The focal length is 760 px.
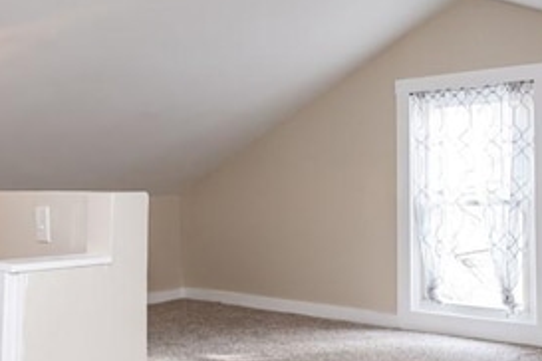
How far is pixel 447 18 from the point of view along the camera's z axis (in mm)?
5479

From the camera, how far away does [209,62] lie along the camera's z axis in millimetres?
4843

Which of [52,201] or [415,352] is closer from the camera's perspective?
[52,201]

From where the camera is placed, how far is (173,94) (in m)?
5.03

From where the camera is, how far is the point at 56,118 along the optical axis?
15.2ft

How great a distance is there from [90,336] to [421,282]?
3467 millimetres

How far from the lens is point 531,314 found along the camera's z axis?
513cm

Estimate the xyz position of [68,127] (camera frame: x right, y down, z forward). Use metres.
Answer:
(-1.30, -0.34, 4.83)

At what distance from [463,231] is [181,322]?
87.5 inches

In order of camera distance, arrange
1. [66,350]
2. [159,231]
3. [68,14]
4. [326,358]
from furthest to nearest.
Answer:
[159,231] → [326,358] → [68,14] → [66,350]

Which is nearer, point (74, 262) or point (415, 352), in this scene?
point (74, 262)

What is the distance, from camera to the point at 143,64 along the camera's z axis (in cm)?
451

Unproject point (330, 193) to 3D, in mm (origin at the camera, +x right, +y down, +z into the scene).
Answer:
(460, 102, 6066)

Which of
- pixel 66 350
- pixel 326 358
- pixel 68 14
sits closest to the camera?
pixel 66 350

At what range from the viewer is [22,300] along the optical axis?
2354 mm

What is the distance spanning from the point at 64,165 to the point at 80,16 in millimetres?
1760

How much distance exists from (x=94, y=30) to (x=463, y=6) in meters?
2.70

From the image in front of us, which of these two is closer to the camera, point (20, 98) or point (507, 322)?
point (20, 98)

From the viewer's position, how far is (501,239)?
5.23 meters

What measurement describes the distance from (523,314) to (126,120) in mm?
2924

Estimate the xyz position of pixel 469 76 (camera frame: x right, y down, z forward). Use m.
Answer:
(1.35, -0.71, 5.35)

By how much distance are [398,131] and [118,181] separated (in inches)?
86.6

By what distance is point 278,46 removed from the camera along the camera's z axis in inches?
199
